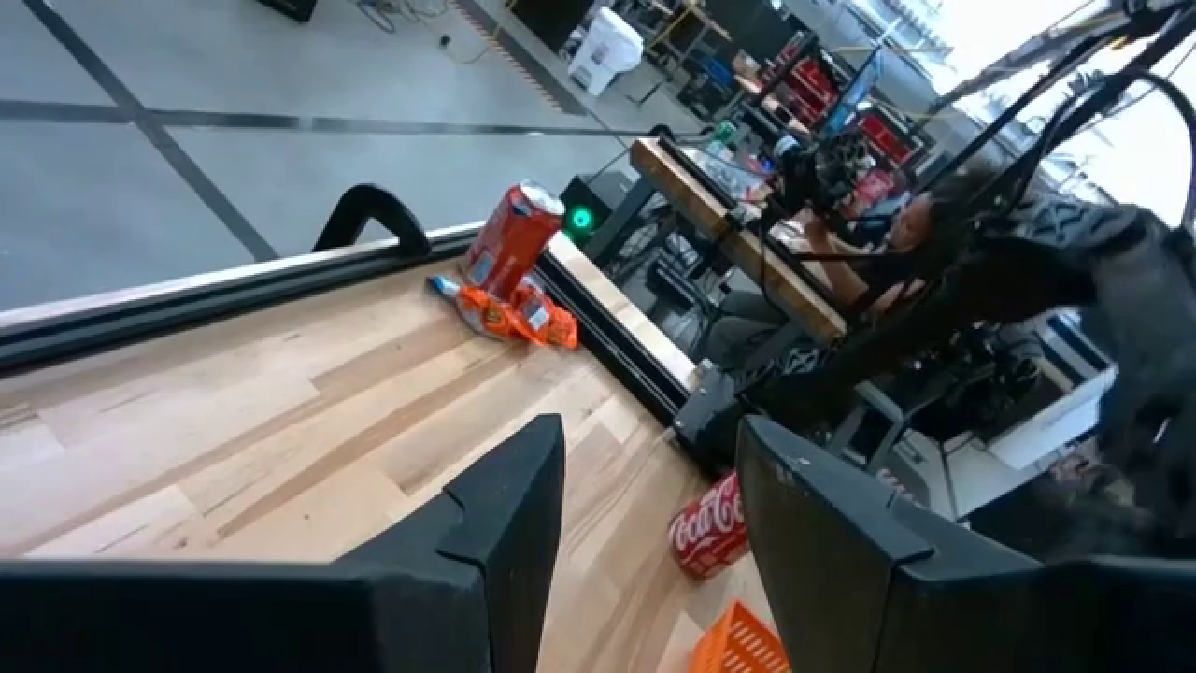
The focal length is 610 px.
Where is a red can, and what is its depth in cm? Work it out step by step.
Pixel: (516, 232)
Edge pixels: (488, 223), (537, 256)
Size in pixels = sqrt((537 - 488)^2 + (256 - 223)^2) = 59 px
Actual size: about 6.1 cm
Distance = focal length * actual size / size in pixels = 610 * 6.1 / 59 = 63.1 cm
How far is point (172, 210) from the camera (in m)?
1.62
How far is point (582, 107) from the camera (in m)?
4.87
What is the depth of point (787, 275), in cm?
162.8
